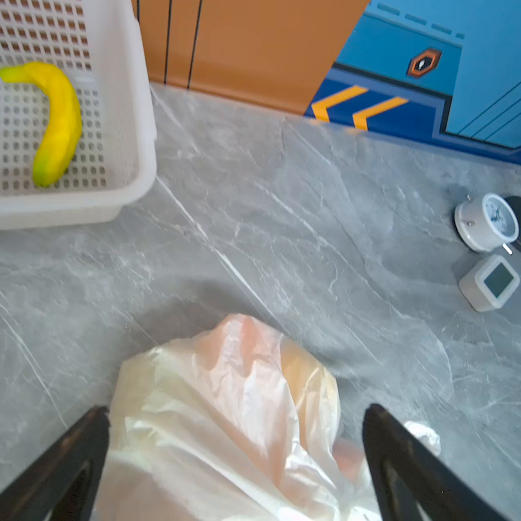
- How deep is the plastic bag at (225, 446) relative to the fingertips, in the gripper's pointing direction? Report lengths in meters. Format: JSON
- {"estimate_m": 0.062}
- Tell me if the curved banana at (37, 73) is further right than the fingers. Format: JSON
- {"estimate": false}
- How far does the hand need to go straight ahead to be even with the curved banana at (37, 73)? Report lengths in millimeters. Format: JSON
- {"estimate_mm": 325}
